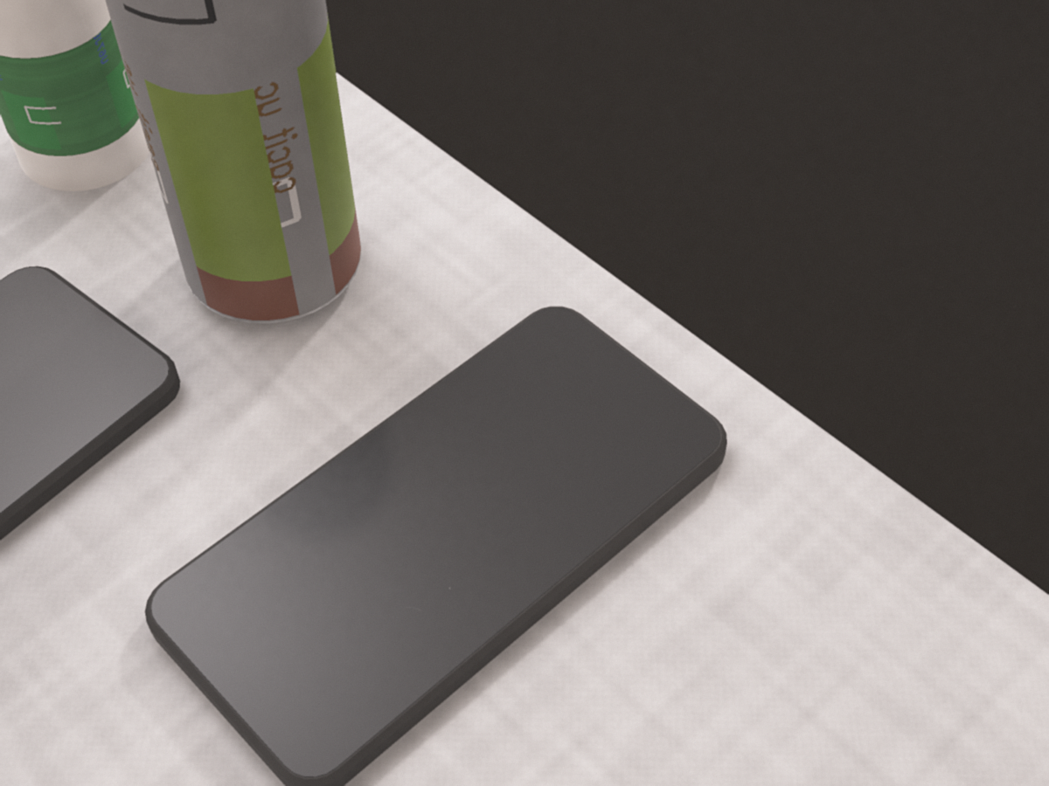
Q: Say the depth of the phone at [431, 544]. Answer in centimeters. Answer in a sentence.
A: The camera is separated from the phone at [431, 544] by 37.2 centimetres.
Q: What's the distance from my viewpoint to the point at [965, 305], in centimeters? Answer in a sentence.
A: The image puts the point at [965, 305] at a depth of 62.3 centimetres.
Q: How far does the point at [583, 244] lie from the point of view of this shot, in centimeters? Answer in a sentence.
A: The camera sees the point at [583, 244] at a depth of 82.8 centimetres.
